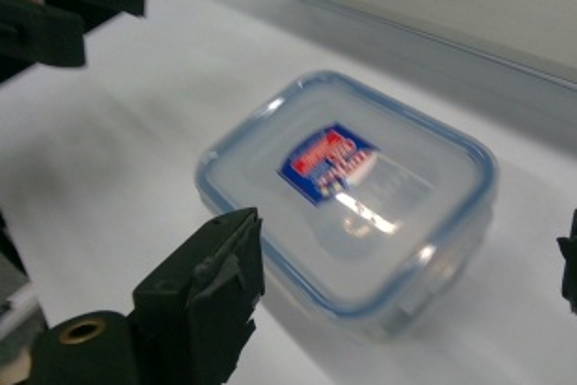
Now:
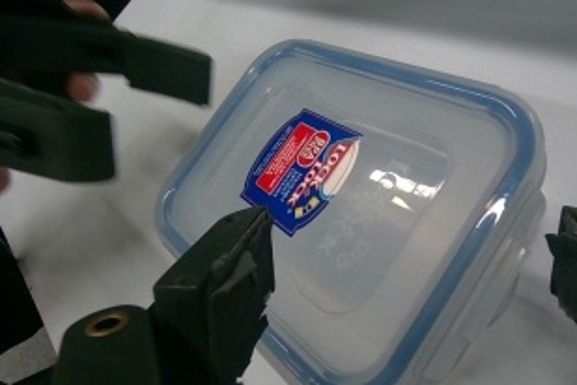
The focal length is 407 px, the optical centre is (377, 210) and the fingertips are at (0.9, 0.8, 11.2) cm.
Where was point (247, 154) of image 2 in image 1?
[286, 143]
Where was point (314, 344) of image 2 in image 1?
[321, 276]
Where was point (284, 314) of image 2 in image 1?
[302, 256]
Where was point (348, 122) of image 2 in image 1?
[369, 138]
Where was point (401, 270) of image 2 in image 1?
[391, 242]
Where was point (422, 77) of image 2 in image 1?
[424, 120]
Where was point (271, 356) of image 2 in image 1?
[286, 280]
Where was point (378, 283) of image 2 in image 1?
[375, 246]
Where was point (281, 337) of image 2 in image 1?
[296, 270]
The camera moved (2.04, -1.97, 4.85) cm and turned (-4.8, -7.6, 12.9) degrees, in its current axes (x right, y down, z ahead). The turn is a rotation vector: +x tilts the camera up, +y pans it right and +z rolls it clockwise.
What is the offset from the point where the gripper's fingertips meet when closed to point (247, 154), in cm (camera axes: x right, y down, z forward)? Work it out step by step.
Same point in image 1: (286, 143)
Lens distortion: small
With the camera's turn undone = (286, 143) rotated by (4.8, 7.6, -12.9) degrees = (324, 126)
Shift in x = 324 − 247 = 77 px
Pixels from centre = 324 − 377 = -53 px
Depth = (focal length × move right − pixels from centre × move ahead) ÷ shift = (407 × 2.04 − (-53) × 4.85) ÷ 77 = (830.28 − (-257.05)) ÷ 77 = 1087.33 ÷ 77 = 14.1 cm
Right of the camera = (x − centre x) × depth ÷ focal length = (247 − 377) × 14.1 ÷ 407 = -4.5 cm
Down from the camera = (y − centre y) × depth ÷ focal length = (154 − 210) × 14.1 ÷ 407 = -1.9 cm
Offset = (right, down, depth) − fingertips = (-4.5, -1.9, 14.1) − (0.9, 0.8, 11.2) = (-5.4, -2.7, 2.9) cm
Between the fingers? no
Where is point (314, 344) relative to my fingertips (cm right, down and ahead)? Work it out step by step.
Same point in image 1: (321, 276)
Lens distortion: small
With the camera's turn undone = (321, 276) rotated by (4.8, 7.6, -12.9) degrees = (387, 246)
Shift in y = 246 − 344 = -98 px
Pixels from centre = 246 − 210 = 36 px
Depth = (focal length × move down − pixels from centre × move ahead) ÷ shift = (407 × (-1.97) − 36 × 4.85) ÷ (-98) = (-801.79 − 174.6) ÷ (-98) = -976.39 ÷ (-98) = 10.0 cm
Right of the camera = (x − centre x) × depth ÷ focal length = (314 − 377) × 10.0 ÷ 407 = -1.5 cm
Down from the camera = (y − centre y) × depth ÷ focal length = (344 − 210) × 10.0 ÷ 407 = 3.3 cm
Offset = (right, down, depth) − fingertips = (-1.5, 3.3, 10.0) − (0.9, 0.8, 11.2) = (-2.4, 2.5, -1.2) cm
Between the fingers? no
